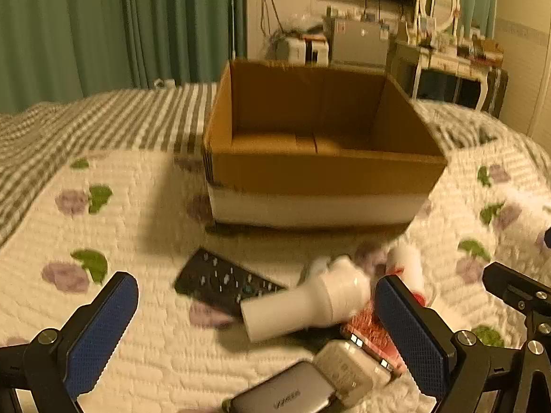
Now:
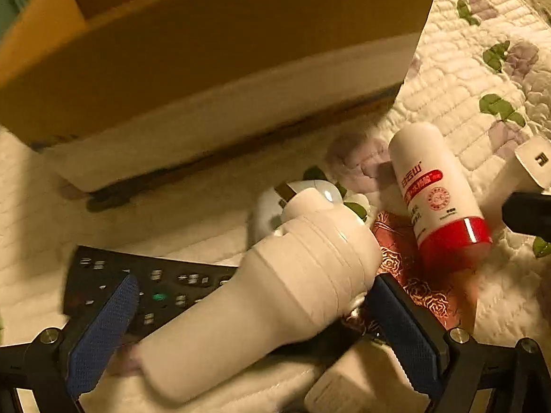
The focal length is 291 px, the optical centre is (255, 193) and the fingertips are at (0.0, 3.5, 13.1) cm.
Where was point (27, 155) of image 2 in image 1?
[162, 174]
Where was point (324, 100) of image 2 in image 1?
[363, 220]
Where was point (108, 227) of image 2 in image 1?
[217, 245]
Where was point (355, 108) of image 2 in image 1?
[378, 228]
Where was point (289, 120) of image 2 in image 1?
[342, 225]
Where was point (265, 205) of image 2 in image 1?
[316, 264]
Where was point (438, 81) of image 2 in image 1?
[438, 224]
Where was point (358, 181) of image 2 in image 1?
[368, 269]
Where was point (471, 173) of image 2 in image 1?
[437, 282]
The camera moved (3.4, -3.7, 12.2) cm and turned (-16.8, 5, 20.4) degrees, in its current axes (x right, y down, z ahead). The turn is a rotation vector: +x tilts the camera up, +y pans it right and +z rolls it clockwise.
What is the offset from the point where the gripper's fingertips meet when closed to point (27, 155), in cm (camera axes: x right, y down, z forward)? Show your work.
Match in image 1: (162, 174)
Lens distortion: too large to triangulate
Depth by eye ~ 18.9 cm
Right of the camera ~ -19.3 cm
Down from the camera ~ -3.2 cm
Offset = (right, down, depth) - fingertips = (-19.3, -3.2, 18.9) - (0.0, 3.5, 13.1) = (-19.3, -6.7, 5.8) cm
Would the fingertips close on that exact spot? no
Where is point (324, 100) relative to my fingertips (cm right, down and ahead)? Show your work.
Match in image 1: (363, 220)
Lens distortion: small
Without the rotation = (363, 220) rotated by (16.8, -5, -20.4) degrees = (326, 100)
Parallax in x = 326 - 324 = 2 px, too small to triangulate
Depth by eye ~ 14.9 cm
Right of the camera ~ 3.8 cm
Down from the camera ~ -5.0 cm
Offset = (right, down, depth) - fingertips = (3.8, -5.0, 14.9) - (0.0, 3.5, 13.1) = (3.8, -8.5, 1.8) cm
Would the fingertips close on that exact spot? no
